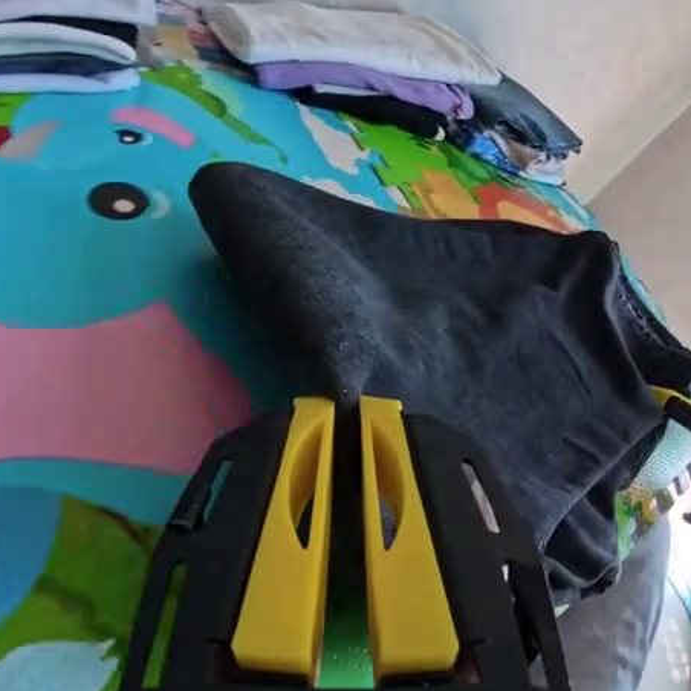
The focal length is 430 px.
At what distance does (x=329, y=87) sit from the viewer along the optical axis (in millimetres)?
575

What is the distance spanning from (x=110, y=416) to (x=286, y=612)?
7.57 inches

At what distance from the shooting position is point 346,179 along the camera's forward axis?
19.24 inches

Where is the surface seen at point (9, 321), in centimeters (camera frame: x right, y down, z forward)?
(-19.9, -1.9, 21.2)

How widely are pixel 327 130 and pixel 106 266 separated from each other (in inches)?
15.56

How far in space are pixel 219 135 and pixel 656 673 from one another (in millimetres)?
2169

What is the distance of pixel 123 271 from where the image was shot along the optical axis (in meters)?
0.272

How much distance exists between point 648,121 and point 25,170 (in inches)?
78.86

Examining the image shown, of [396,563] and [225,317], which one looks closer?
[396,563]

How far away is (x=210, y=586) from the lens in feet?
0.216

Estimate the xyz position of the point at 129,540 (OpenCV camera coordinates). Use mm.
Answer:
(-107, 93, 182)

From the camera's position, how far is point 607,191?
1.706 meters

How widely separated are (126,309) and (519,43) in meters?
1.215

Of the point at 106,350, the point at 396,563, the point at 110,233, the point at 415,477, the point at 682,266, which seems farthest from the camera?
the point at 682,266

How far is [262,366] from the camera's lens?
280 millimetres

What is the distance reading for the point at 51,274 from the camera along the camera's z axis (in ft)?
0.799

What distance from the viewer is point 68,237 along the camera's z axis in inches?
10.45

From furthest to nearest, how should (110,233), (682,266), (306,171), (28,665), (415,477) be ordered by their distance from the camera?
(682,266)
(306,171)
(110,233)
(28,665)
(415,477)

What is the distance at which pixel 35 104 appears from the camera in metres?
0.328

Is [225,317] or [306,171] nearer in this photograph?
[225,317]

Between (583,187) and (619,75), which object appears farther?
(583,187)

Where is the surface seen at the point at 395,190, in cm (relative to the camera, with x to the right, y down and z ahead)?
(6.2, -19.8, 53.2)

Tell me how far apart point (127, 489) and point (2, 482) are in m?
0.066
